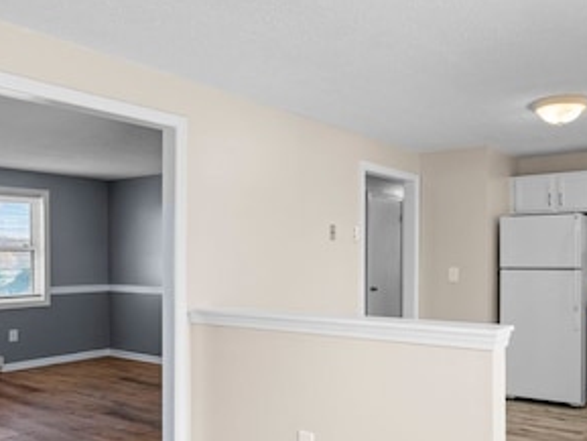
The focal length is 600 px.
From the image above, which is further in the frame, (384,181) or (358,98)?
(384,181)

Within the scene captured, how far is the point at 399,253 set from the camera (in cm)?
572

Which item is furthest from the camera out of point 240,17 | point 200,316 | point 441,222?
point 441,222

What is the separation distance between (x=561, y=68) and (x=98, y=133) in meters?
3.52

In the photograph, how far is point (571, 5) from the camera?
232 centimetres

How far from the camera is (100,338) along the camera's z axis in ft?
25.8

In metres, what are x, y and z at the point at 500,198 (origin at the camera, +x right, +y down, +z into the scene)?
(1.91, -0.20, 5.37)

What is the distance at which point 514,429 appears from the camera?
4.15m

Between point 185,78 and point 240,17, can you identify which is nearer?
point 240,17

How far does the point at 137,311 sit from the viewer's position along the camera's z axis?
762cm

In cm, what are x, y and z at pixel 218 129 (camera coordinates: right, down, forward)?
(-42, -53, 362)

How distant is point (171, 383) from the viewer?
3.34 m

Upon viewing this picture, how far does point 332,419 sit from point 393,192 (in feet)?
12.8

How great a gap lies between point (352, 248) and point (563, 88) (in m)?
1.94

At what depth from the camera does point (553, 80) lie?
3.27m

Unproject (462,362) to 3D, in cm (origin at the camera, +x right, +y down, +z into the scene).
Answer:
(66, 55, 227)

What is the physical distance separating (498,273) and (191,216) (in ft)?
10.0

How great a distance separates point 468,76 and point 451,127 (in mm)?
1209

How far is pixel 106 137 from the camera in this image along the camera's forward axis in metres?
5.18

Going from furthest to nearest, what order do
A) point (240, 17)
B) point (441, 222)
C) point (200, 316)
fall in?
point (441, 222)
point (200, 316)
point (240, 17)

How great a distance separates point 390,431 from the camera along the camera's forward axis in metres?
2.49

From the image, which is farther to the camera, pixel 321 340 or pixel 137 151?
pixel 137 151

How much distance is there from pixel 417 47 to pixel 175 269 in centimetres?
169
